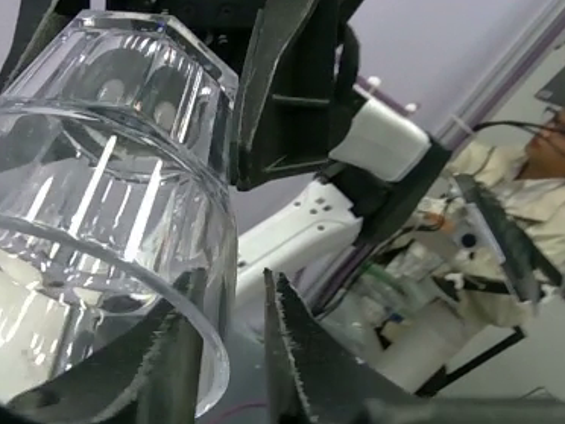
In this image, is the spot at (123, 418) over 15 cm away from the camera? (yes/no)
No

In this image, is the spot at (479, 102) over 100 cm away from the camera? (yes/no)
No

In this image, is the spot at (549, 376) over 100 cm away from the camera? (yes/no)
Yes

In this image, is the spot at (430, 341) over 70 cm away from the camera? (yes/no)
Yes

